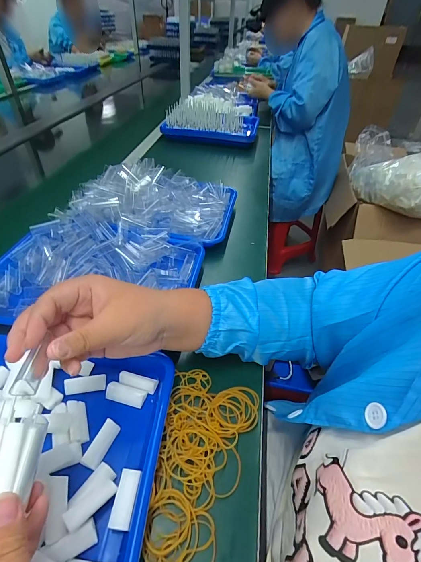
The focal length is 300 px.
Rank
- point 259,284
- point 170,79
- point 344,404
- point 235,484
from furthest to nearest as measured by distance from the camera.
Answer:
point 170,79
point 259,284
point 235,484
point 344,404

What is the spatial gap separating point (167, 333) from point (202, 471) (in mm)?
142

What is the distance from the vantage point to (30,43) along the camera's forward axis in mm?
1877

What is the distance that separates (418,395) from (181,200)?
555 millimetres

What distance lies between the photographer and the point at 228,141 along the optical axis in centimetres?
101.1

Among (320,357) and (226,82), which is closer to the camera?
(320,357)

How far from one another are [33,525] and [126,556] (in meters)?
0.091

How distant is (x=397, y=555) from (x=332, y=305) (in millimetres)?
222

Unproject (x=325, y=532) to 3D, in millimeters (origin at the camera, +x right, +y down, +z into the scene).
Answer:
(84, 185, 217)

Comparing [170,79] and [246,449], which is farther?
[170,79]

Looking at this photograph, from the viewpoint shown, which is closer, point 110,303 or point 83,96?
point 110,303

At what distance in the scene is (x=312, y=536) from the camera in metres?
0.224

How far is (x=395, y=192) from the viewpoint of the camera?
1069 millimetres

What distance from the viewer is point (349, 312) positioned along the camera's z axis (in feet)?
1.083

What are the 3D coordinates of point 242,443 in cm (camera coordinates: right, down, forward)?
(3.5, 17.9, 32.6)

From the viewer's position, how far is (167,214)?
62.0 cm

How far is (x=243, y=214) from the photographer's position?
2.349 ft

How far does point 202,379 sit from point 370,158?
153.7cm

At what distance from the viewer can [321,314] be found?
366mm

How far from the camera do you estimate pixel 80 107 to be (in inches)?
92.22

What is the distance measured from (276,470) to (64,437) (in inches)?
11.47

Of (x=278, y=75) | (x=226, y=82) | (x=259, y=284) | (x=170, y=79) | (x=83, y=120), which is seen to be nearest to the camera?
(x=259, y=284)

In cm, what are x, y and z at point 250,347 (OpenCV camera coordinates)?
(4.7, 7.9, 35.6)
